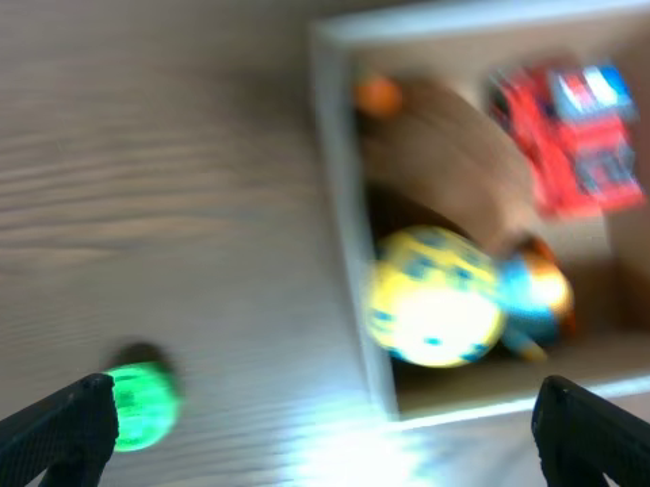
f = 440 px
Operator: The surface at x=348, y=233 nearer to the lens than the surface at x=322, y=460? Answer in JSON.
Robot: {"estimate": true}
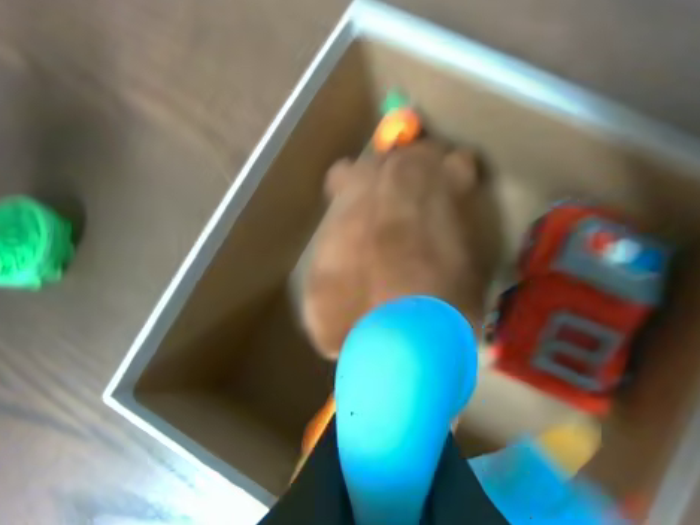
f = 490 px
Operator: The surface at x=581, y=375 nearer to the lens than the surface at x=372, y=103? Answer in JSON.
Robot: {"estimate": true}
